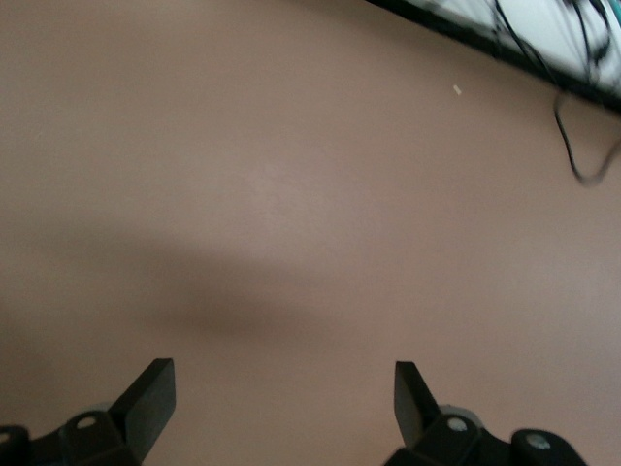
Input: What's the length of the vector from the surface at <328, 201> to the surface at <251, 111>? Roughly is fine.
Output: About 14 centimetres apart.
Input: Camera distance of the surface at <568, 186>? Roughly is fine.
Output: Depth: 53 centimetres.
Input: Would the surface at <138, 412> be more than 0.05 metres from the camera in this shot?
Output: Yes.
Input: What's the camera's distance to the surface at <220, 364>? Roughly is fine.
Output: It's 44 centimetres away.
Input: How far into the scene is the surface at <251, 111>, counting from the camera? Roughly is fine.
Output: Looks like 44 centimetres.
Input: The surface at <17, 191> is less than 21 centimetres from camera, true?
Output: No.
